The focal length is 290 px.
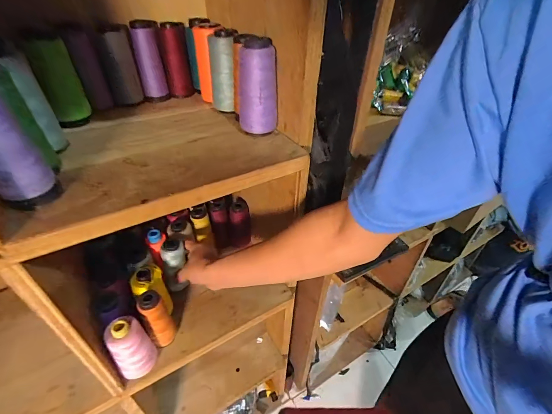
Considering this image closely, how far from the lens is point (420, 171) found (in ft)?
0.779

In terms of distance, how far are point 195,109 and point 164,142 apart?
0.120 metres

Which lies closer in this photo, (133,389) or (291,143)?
(291,143)

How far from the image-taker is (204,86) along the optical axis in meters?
0.490

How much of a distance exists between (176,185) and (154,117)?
197 millimetres

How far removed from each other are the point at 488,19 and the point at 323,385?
1165 millimetres

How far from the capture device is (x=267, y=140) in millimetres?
402

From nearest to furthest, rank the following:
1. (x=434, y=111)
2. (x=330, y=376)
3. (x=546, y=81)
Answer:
(x=546, y=81)
(x=434, y=111)
(x=330, y=376)

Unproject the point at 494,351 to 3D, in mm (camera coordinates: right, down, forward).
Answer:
(262, 174, 344)

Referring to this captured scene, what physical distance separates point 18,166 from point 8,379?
42.2 cm

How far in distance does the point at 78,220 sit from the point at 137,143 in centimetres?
15.2

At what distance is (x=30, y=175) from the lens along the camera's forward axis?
257 mm

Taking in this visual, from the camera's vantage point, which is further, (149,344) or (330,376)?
(330,376)

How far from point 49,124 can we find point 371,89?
0.404 metres

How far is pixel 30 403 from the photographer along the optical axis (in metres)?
0.426

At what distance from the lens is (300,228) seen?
1.192ft

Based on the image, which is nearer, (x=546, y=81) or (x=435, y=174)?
(x=546, y=81)

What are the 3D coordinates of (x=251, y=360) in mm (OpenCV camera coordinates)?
(-68, 421, 785)

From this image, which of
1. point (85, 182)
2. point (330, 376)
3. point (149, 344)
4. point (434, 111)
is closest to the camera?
point (434, 111)

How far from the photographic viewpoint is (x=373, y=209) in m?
0.276

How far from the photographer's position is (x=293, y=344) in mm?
822

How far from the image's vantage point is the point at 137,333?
1.344ft

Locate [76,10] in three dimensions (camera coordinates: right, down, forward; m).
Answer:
(-0.298, -0.295, 0.430)
